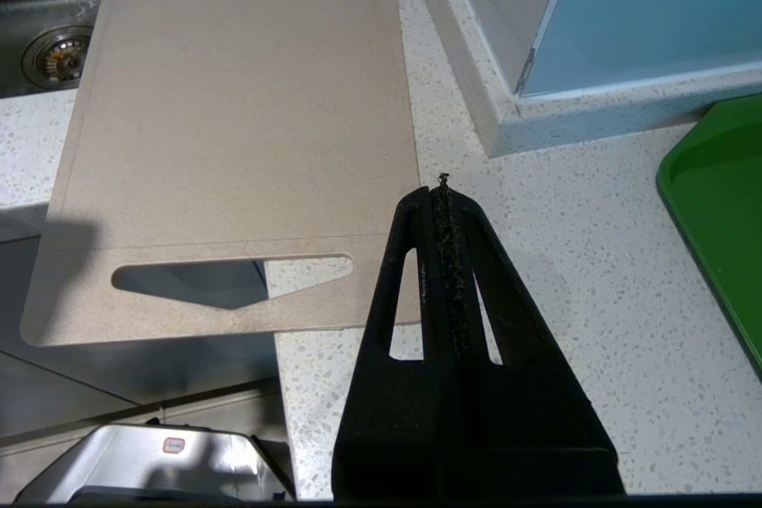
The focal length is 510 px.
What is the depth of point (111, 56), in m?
0.410
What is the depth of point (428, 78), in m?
0.414
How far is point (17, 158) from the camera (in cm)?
36.9
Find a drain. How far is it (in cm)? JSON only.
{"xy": [56, 52], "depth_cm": 71.4}
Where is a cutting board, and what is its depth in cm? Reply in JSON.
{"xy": [240, 152], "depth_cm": 37.3}
